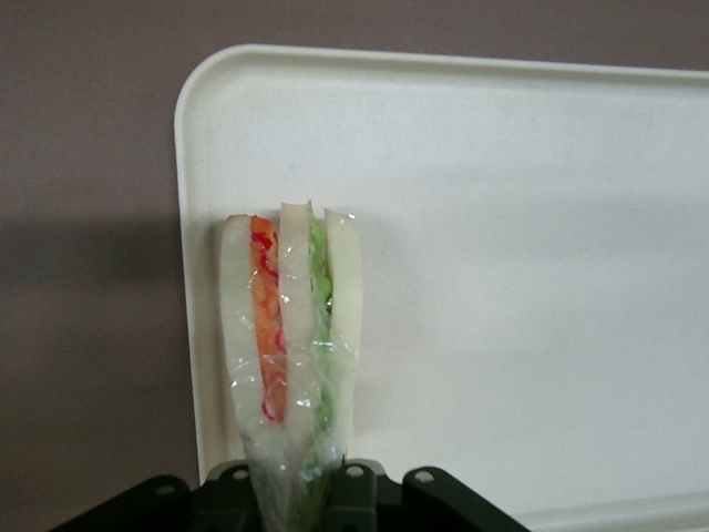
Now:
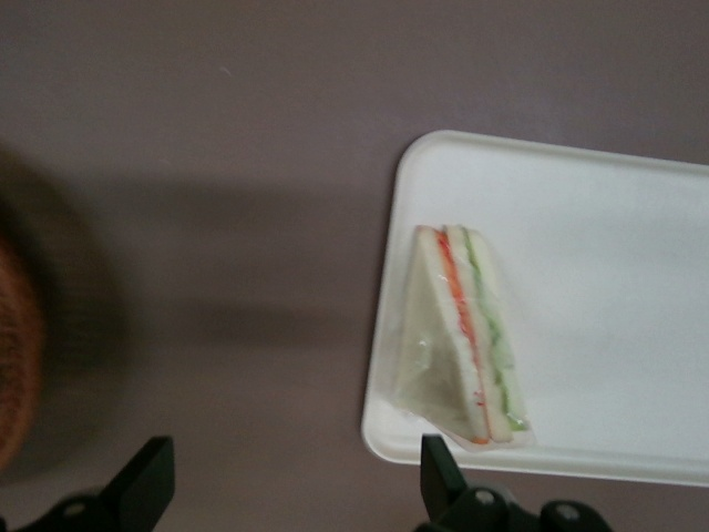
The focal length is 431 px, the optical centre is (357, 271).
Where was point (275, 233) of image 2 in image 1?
out of view
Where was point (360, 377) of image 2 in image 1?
[185, 469]
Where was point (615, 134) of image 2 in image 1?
[518, 33]
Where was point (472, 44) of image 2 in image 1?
out of view
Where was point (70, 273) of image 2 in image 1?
out of view
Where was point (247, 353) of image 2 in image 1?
out of view
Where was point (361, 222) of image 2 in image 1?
[132, 215]
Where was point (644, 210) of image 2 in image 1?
[578, 146]
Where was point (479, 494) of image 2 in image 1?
on the gripper
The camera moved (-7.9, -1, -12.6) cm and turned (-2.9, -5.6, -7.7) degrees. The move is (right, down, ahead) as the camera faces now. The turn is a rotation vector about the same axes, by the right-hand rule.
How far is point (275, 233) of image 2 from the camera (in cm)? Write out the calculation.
Same point in image 1: out of view, so can't triangulate
Estimated depth ≈ 32.1 cm
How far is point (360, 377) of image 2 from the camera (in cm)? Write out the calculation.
Same point in image 1: (185, 469)
Lens distortion: small
Corrected for the turn = (185, 469) rotated by (2.9, 5.6, 7.7) degrees = (213, 416)
Disparity in x = 213 − 360 = -147 px
Pixels from centre = 213 − 357 = -144 px
Depth = (focal length × move right − pixels from centre × move ahead) / disparity = (431 × (-7.9) − (-144) × (-12.6)) / (-147) = (-3404.9 − 1814.4) / (-147) = -5219.3 / (-147) = 35.5 cm
